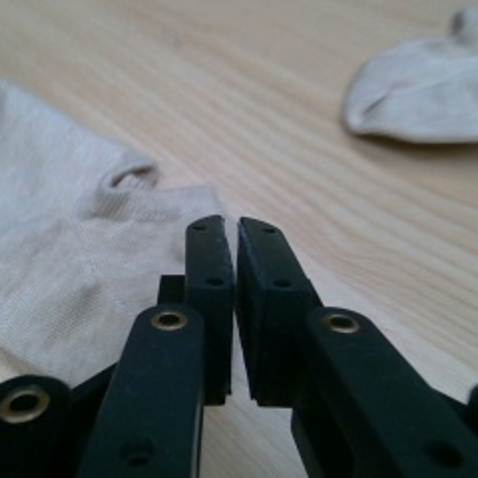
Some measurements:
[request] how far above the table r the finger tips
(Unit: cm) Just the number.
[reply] 2.8
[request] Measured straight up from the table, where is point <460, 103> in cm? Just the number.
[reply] 1.6
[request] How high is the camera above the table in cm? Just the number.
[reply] 12.4
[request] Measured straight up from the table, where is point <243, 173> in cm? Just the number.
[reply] 0.0
